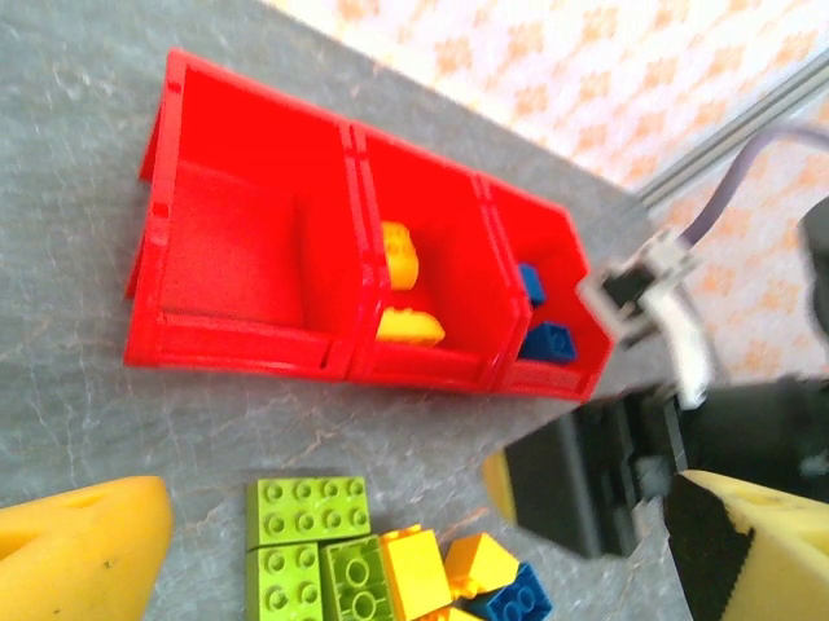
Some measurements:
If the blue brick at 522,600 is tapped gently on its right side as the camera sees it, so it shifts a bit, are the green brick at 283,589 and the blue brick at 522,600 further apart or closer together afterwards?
closer together
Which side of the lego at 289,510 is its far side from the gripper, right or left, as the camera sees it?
left
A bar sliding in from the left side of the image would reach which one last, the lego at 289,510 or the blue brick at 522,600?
the blue brick
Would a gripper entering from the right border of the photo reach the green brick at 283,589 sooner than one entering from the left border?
no
